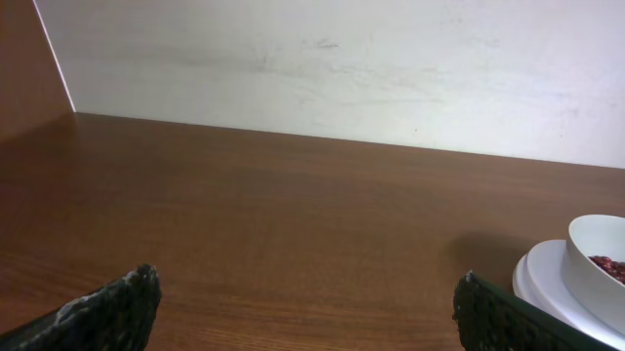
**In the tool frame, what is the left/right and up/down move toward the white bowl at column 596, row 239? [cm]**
27.1 to the right, 11.5 down

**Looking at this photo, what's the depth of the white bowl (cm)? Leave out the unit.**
30.0

